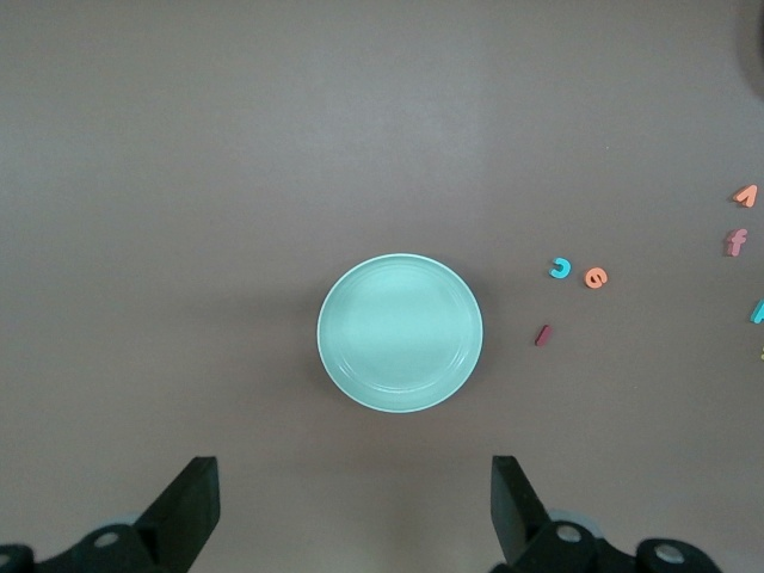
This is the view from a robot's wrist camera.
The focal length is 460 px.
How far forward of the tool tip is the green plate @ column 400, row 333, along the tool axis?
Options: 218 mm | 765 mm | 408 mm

408 mm

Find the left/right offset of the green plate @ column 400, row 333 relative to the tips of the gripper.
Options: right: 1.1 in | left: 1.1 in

right: 1.1 in

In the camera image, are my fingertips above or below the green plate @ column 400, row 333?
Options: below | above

below

